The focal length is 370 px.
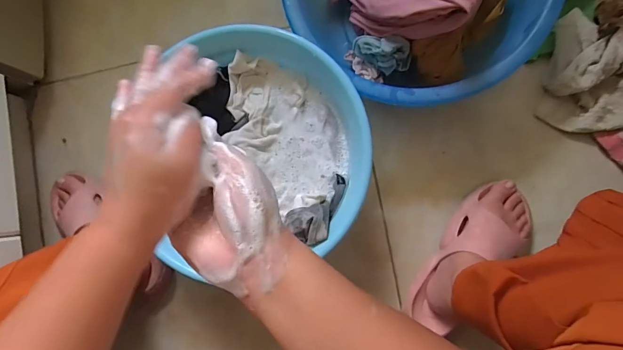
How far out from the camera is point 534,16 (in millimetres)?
485

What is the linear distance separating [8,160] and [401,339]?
61.4 cm

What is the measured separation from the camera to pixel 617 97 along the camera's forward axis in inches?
21.59

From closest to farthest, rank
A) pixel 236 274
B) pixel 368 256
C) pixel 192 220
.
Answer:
pixel 236 274, pixel 192 220, pixel 368 256

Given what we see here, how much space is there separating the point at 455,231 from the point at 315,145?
0.24 meters

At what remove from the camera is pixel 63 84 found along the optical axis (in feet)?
2.19

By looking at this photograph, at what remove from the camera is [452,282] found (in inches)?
18.87

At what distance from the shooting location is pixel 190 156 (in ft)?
0.82

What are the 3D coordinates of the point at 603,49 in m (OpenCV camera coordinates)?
(0.429, -0.185, 0.543)

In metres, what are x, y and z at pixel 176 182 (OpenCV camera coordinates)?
(-0.088, 0.005, 0.242)

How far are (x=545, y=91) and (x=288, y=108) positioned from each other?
0.40m

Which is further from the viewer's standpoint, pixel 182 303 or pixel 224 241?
pixel 182 303

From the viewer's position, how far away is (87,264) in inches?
8.64

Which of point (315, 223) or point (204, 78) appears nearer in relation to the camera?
point (204, 78)

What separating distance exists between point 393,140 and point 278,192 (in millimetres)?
207

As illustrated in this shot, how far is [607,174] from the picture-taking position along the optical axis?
0.56 m

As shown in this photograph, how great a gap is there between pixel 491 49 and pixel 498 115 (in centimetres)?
10.1

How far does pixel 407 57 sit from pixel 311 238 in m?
0.28

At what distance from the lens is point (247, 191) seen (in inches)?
9.74

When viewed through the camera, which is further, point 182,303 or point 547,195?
point 182,303

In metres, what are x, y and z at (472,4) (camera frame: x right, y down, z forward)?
(0.178, -0.189, 0.410)

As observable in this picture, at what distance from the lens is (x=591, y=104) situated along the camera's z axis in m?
0.56

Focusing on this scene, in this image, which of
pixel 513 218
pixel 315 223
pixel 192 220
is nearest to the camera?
pixel 192 220
